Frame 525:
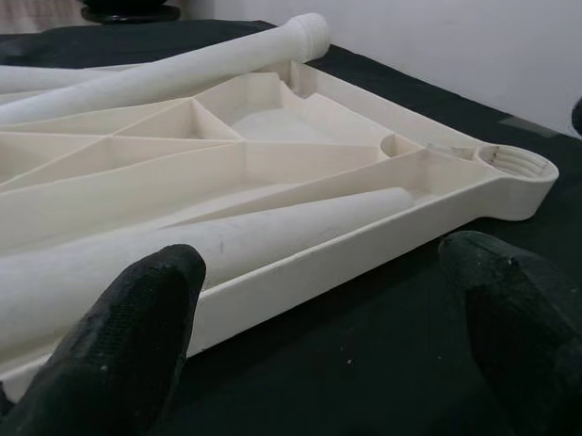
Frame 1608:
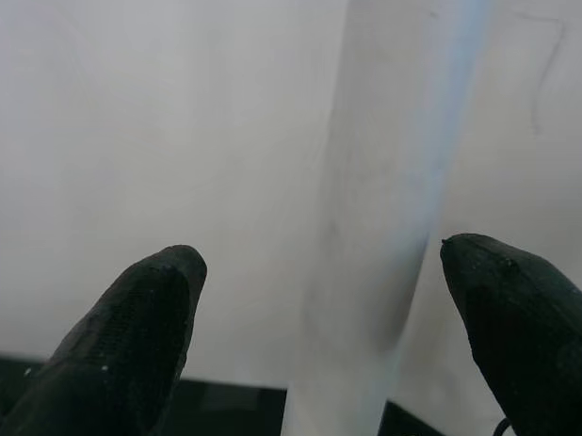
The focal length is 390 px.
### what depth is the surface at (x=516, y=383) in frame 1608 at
68 millimeters

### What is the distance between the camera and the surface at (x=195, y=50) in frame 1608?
309 millimeters

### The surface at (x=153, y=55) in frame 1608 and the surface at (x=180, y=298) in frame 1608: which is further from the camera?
the surface at (x=153, y=55) in frame 1608

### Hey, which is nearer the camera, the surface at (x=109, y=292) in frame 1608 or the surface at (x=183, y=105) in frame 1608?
the surface at (x=109, y=292) in frame 1608

